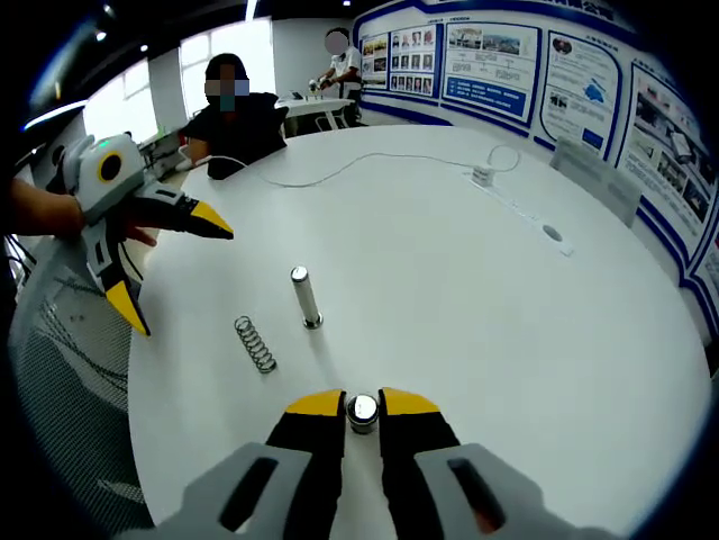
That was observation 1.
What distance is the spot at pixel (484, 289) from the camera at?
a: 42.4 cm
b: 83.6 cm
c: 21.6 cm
c
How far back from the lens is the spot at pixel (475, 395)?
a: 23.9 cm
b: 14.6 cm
b
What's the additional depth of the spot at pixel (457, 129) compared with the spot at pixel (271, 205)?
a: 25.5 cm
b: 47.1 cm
b
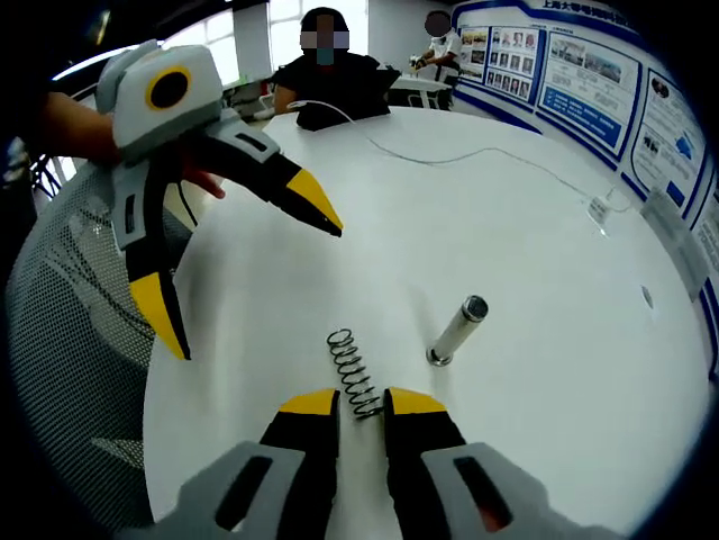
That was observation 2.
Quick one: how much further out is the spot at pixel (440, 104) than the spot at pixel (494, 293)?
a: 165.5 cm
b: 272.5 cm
a
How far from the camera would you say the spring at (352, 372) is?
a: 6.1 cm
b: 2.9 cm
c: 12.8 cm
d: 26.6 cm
c
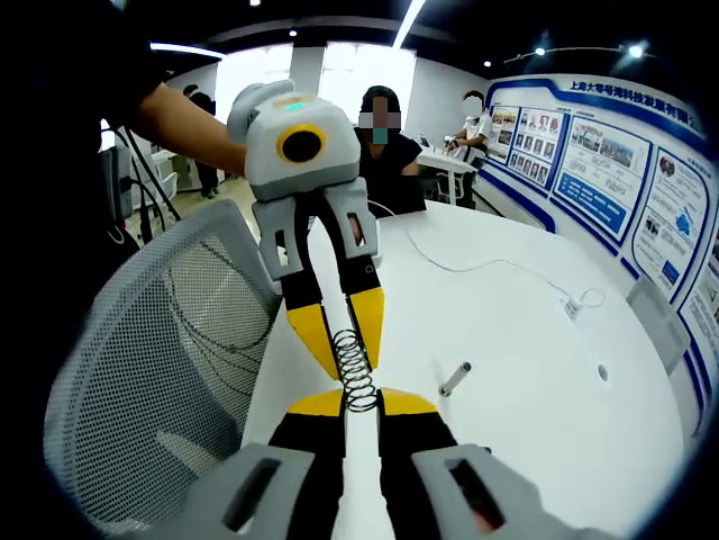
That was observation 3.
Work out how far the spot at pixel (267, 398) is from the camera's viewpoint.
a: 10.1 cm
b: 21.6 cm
b
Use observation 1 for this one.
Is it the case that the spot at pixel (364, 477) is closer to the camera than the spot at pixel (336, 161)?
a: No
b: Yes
b
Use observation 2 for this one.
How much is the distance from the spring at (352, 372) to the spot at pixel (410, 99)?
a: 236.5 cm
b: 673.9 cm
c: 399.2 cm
a
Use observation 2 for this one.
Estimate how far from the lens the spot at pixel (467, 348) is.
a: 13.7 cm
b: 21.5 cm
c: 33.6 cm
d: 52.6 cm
a
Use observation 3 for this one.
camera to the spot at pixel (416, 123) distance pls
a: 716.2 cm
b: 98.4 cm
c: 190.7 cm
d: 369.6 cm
d
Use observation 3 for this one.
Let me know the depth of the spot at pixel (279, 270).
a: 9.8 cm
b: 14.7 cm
b
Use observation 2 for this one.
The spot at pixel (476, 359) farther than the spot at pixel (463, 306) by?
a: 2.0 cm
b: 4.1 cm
b
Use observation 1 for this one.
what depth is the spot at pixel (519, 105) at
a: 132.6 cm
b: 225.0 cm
a
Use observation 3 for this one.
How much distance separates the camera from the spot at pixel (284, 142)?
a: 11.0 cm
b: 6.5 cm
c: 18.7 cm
a
